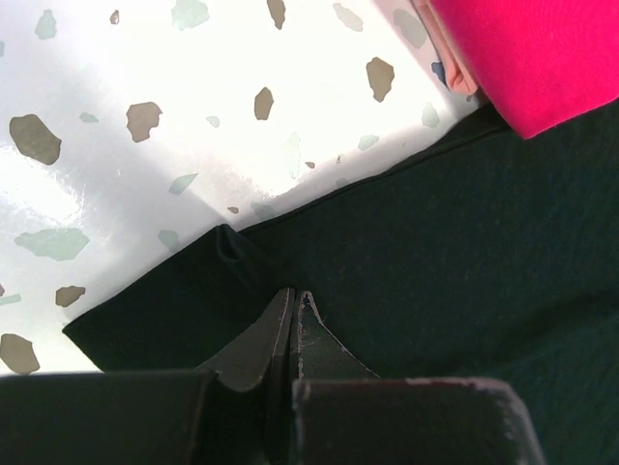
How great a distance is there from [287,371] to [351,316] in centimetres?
13.9

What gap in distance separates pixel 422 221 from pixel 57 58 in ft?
0.587

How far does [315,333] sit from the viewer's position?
9.8 centimetres

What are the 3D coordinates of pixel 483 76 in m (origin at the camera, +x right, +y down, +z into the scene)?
(0.072, -0.069, 0.161)

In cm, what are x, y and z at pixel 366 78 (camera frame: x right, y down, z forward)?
(2.4, -7.4, 17.7)

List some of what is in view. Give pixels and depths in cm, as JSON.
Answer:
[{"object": "dark cloth", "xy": [464, 252], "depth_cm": 22.4}]

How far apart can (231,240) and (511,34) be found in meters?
0.142

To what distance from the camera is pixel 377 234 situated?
7.97 inches

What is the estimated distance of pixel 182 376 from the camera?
34 mm

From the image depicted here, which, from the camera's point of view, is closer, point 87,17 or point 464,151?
point 87,17

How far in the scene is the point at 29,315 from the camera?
0.157m

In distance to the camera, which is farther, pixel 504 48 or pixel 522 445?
pixel 504 48

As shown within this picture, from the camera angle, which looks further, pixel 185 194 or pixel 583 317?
pixel 583 317

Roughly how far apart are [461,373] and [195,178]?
0.208m

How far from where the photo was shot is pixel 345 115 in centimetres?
17.9

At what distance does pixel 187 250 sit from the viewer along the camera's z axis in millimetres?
170

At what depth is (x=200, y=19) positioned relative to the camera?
0.148 metres

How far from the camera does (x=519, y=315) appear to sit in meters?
0.255
